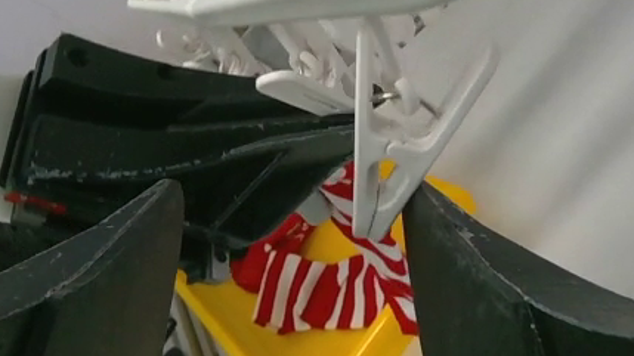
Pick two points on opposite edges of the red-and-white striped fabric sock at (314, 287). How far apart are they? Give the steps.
Physical size ≈ 16.8 cm
Opposite edges: (256, 321), (395, 241)
Size in the image = √((395 - 256)² + (321 - 241)²) = 160 px
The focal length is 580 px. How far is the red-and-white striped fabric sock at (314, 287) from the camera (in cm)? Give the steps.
Depth = focal length · physical size / size in the image = 580 · 16.8 / 160 = 60.9 cm
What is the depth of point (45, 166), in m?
0.18
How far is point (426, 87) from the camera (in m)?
0.74
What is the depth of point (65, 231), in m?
0.21
